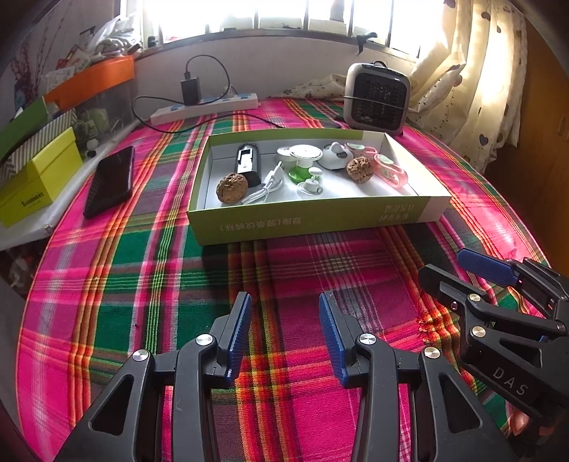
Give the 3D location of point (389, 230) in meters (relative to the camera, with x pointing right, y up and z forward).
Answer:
(0.096, 0.001, 0.185)

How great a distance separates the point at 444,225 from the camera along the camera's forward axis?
19.5cm

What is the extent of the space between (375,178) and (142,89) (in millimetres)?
674

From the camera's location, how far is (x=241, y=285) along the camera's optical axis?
145 mm

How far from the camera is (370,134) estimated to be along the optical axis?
266 mm

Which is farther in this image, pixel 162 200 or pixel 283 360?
pixel 162 200

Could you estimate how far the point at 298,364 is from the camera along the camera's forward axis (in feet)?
0.36

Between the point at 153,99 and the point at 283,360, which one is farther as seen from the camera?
the point at 153,99

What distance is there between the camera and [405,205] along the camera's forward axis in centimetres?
16.8

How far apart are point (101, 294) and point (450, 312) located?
282 mm

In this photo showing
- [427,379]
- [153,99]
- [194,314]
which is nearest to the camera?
[427,379]

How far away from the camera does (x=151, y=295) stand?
0.441 ft

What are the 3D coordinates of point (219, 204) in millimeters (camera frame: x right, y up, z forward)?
(-60, 25, 197)

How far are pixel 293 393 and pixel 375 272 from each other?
0.10 metres

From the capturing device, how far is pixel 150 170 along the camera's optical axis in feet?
0.83

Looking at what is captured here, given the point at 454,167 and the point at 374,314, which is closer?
the point at 374,314

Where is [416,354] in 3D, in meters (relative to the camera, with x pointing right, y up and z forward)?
(0.053, -0.048, 0.066)

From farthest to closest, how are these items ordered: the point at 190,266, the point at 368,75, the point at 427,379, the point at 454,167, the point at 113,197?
the point at 454,167 > the point at 368,75 > the point at 113,197 > the point at 190,266 > the point at 427,379

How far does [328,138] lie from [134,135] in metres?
0.42

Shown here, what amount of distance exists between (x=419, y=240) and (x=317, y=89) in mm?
510

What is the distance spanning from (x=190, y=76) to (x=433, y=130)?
32.16 inches

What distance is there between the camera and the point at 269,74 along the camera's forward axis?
506 mm

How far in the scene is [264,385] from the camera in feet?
0.33
